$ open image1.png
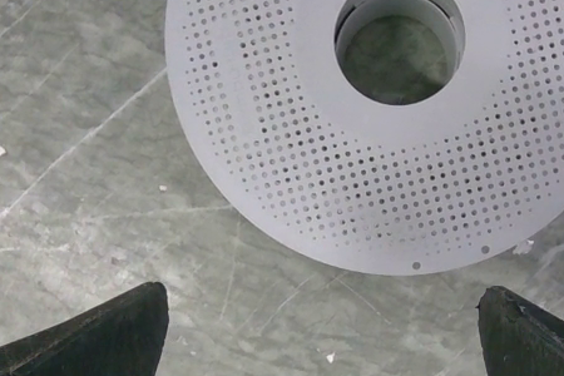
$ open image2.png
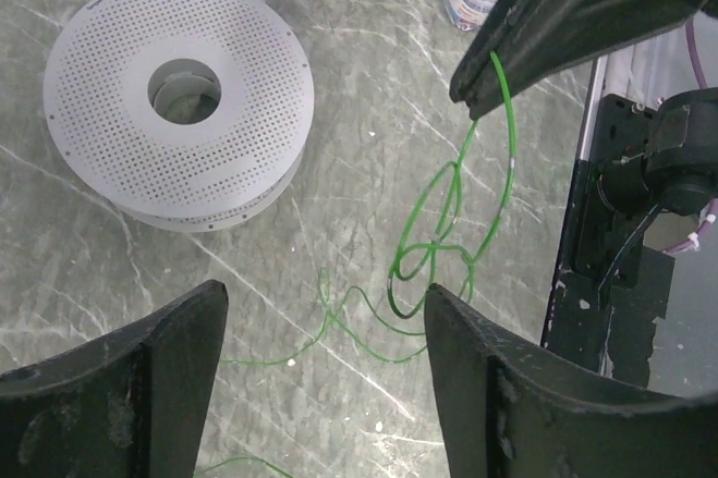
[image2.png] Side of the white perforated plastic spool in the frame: left.
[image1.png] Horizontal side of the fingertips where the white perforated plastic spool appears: right
